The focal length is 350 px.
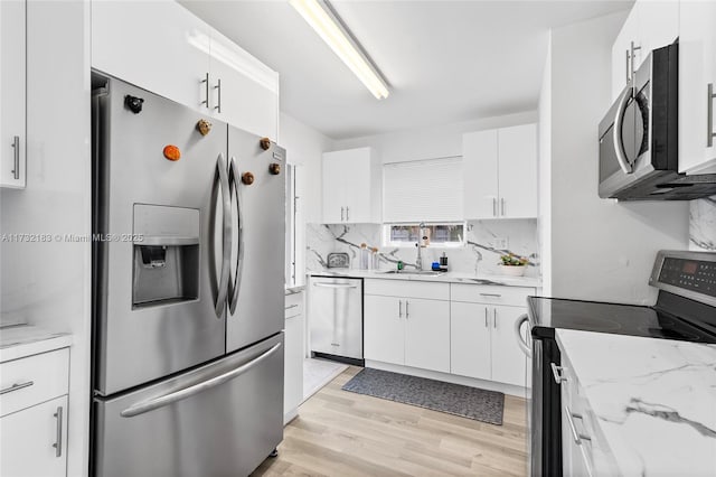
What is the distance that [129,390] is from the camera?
1.24m

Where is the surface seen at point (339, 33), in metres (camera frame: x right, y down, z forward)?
(-0.10, -1.13, 1.90)

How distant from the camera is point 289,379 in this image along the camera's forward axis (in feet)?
7.54

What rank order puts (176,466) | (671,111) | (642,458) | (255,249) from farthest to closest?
(255,249) → (176,466) → (671,111) → (642,458)

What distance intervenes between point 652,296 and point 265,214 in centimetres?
207

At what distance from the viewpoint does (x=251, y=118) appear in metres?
1.96

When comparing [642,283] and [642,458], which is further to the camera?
[642,283]

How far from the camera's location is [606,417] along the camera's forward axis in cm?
63

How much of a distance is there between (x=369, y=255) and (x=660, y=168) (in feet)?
10.1

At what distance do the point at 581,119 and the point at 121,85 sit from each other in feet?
7.32

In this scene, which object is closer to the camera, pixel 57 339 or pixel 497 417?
pixel 57 339

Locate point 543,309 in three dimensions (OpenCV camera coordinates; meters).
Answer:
(0.91, 0.35, 1.71)

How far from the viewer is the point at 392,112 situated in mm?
3342

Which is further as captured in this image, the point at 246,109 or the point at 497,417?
the point at 497,417

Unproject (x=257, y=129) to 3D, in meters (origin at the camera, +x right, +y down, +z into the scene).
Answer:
(-0.58, -0.63, 2.01)

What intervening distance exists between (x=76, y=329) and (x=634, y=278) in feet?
8.24

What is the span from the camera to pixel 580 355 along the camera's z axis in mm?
998

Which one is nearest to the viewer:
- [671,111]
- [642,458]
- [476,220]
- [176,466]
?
[642,458]

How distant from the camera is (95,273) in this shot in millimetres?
1193

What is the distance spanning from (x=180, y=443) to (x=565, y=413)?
1.45m

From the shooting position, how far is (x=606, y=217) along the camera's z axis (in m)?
1.90

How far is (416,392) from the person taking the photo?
286 cm

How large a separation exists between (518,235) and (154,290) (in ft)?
10.1
